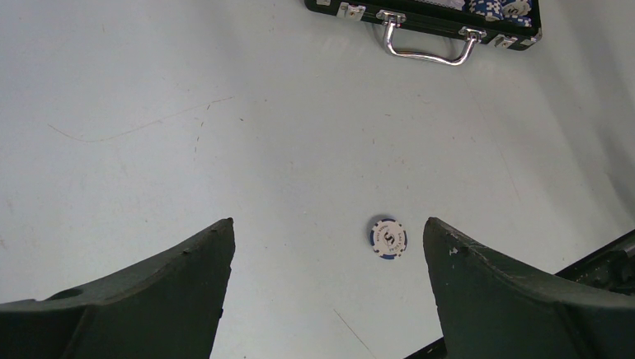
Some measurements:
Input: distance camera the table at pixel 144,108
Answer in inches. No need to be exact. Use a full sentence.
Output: The table at pixel 144,108 lies at roughly 14 inches from the camera.
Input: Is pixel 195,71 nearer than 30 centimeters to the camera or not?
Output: no
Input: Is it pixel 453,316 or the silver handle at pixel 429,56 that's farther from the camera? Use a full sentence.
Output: For pixel 453,316 versus the silver handle at pixel 429,56, the deeper object is the silver handle at pixel 429,56.
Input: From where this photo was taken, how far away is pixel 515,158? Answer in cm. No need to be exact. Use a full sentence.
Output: The range from the camera to pixel 515,158 is 43 centimeters.
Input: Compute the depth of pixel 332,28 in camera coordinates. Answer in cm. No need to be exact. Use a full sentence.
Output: In camera coordinates, pixel 332,28 has a depth of 41 centimeters.
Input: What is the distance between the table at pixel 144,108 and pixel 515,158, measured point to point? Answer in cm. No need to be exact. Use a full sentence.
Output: Taking depth into account, the table at pixel 144,108 and pixel 515,158 are 42 centimeters apart.
